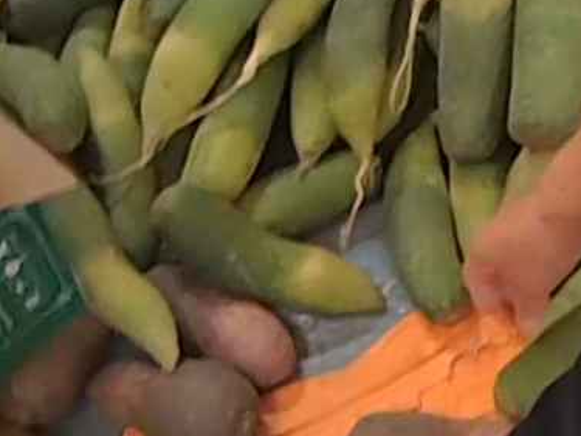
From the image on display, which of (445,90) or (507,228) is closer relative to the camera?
(507,228)

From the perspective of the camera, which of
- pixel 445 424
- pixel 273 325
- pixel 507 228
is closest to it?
pixel 507 228

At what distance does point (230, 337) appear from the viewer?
67.7cm

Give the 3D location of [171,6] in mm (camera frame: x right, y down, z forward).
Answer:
(-103, -182, 788)

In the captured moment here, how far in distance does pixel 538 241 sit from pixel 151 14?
42.2 centimetres

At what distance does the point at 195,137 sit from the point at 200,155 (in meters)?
0.016

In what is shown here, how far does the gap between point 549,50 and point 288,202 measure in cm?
24.1

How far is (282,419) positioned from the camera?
0.689 metres

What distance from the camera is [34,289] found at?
60.1 cm

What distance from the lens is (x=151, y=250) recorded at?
2.353ft

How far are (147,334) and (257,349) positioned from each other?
3.32 inches

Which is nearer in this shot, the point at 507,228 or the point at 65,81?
the point at 507,228

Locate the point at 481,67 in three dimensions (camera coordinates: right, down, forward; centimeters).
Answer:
(15.0, -11.8, 69.7)

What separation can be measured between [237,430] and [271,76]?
0.965 feet

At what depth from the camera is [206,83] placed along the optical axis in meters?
0.754

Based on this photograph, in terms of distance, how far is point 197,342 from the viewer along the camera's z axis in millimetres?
689

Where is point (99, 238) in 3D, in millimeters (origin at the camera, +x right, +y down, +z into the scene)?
(-144, 16, 671)

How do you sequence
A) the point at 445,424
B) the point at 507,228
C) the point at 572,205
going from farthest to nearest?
the point at 445,424, the point at 507,228, the point at 572,205

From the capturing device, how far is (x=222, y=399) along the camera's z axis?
2.106 ft

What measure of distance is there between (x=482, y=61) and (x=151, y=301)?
320 millimetres

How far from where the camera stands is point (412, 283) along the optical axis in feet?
2.307

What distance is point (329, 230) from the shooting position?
76.0cm

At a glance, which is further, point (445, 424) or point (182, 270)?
point (182, 270)
